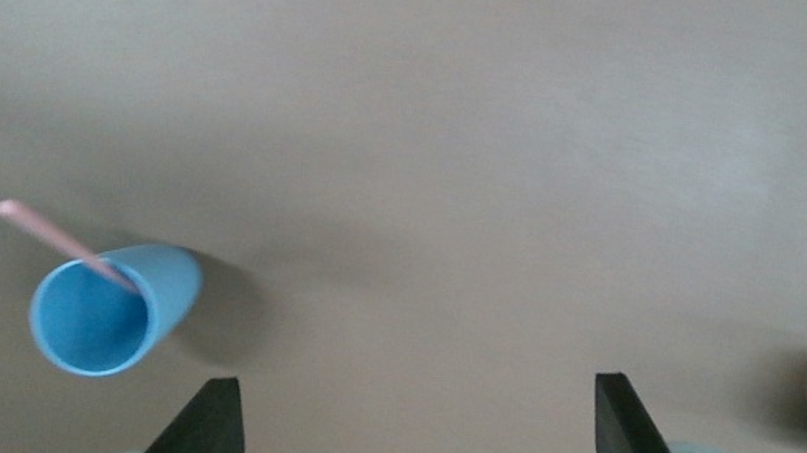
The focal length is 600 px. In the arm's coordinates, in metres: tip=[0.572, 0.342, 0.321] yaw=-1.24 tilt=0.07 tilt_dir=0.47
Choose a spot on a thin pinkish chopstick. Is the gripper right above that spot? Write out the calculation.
Thin pinkish chopstick: at (11, 210)
Spot straight below the gripper: (448, 223)
Gap right in the picture ≈ -0.250 m
Gap up in the picture ≈ 0.028 m
Picture right, in the arm's axes = (cos(yaw), sin(yaw)) = (cos(-1.24), sin(-1.24)) = (0.325, -0.946)
Picture up, in the arm's axes = (-sin(yaw), cos(yaw)) = (0.946, 0.325)
Move = gap right × picture right + gap up × picture up = -0.250 × (0.325, -0.946) + 0.028 × (0.946, 0.325) = (-0.055, 0.246) m
New position = tip + move = (0.572, 0.342) + (-0.055, 0.246) = (0.517, 0.588) m
Length of the move = √((-0.055)² + 0.246²) = 0.252 m
Lined up (within 0.02 m)? 0.252 ≥ 0.02, so no
